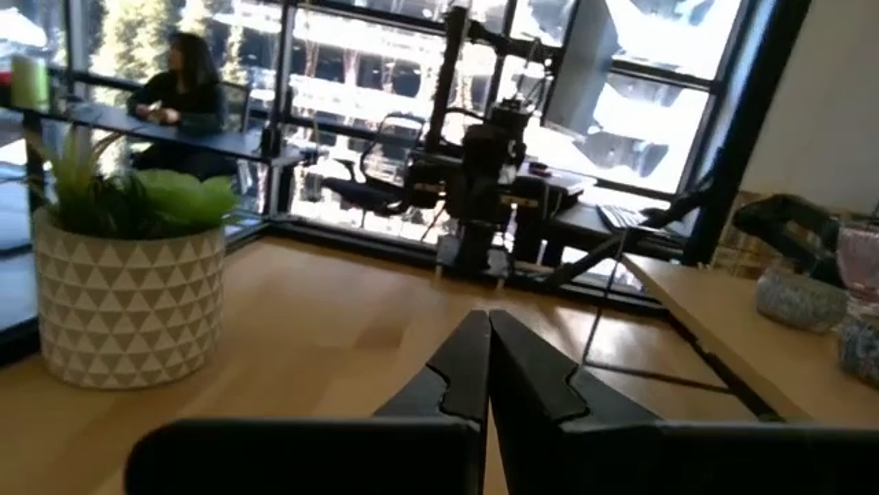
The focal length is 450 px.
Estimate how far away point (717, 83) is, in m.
3.113
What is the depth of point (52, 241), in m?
0.313
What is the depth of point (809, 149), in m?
2.767
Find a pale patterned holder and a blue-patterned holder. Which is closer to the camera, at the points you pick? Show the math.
Pale patterned holder: pixel (129, 290), depth ≈ 32.6 cm
Blue-patterned holder: pixel (859, 366), depth ≈ 28.2 cm
Comparison: 28.2 < 32.6
Closer: blue-patterned holder
